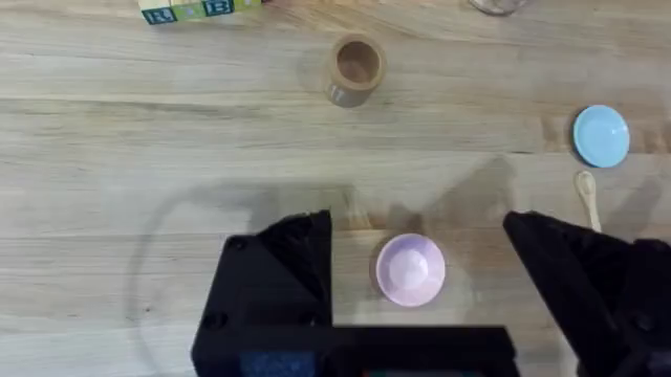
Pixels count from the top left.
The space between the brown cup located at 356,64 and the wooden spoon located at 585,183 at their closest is 28.3 cm.
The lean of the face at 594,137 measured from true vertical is 89°.
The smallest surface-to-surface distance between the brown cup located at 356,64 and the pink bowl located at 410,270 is 15.0 cm.
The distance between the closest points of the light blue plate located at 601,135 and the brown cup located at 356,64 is 26.1 cm.
